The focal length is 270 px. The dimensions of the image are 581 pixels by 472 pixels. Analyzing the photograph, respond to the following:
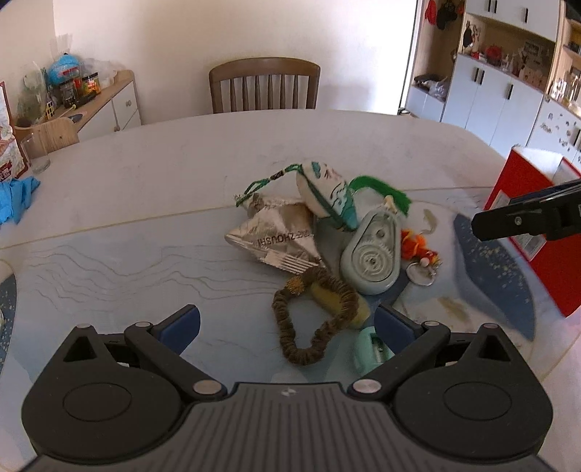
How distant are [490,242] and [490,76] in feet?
7.533

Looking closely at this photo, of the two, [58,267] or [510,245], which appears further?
[510,245]

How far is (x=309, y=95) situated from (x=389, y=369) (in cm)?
116.5

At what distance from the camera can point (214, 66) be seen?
3.023 ft

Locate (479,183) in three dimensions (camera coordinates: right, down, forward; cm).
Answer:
(33.0, -10.1, 37.5)

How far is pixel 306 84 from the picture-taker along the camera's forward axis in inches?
39.60

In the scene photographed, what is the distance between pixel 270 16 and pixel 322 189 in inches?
41.24

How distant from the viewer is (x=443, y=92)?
2067mm

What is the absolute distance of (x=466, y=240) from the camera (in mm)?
276

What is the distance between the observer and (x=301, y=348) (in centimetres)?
17.8

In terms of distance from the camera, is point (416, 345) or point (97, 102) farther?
point (97, 102)

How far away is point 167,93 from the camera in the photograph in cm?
94.2

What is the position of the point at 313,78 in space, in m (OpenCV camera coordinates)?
(0.107, -0.671, 0.966)

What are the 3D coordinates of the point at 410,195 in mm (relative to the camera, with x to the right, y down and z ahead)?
(162, -62, 329)

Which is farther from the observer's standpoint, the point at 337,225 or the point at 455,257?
the point at 455,257

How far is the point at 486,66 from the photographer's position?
1441mm

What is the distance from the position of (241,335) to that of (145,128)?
0.470 m

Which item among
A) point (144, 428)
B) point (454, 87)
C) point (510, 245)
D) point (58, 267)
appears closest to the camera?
point (144, 428)

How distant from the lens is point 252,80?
962 millimetres

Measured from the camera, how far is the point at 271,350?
18.6 cm

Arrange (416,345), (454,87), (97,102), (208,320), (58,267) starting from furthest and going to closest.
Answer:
(454,87)
(97,102)
(58,267)
(208,320)
(416,345)

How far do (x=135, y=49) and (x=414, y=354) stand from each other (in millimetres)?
1244

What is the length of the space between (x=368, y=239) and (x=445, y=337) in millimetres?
157
